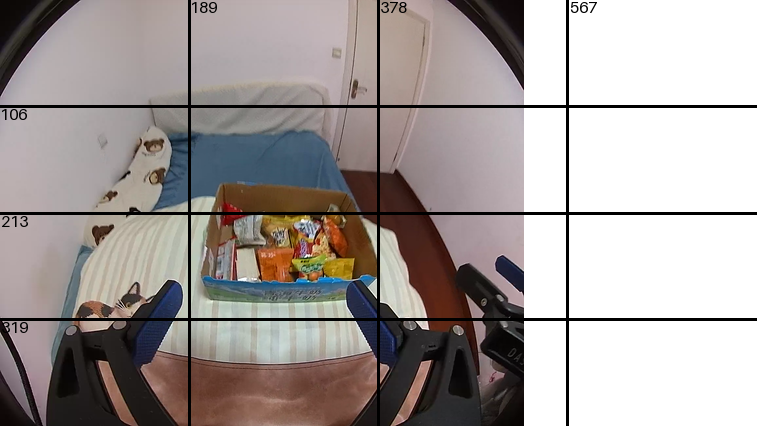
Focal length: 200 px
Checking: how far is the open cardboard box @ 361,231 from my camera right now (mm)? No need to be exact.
423
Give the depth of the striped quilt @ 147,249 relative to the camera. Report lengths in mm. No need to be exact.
459
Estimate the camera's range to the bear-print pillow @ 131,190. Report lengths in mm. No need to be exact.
1031
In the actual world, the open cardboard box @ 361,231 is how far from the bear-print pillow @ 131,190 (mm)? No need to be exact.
1220
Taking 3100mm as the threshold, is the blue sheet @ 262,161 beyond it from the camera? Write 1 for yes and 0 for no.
0
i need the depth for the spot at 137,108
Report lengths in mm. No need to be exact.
1152
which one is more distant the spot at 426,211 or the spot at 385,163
spot at 385,163
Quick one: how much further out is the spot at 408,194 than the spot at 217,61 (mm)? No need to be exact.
642
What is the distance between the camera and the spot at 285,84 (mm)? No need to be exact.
1341
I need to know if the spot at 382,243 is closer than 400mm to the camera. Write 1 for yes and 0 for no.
0
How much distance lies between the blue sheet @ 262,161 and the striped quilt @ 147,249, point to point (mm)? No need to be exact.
1015
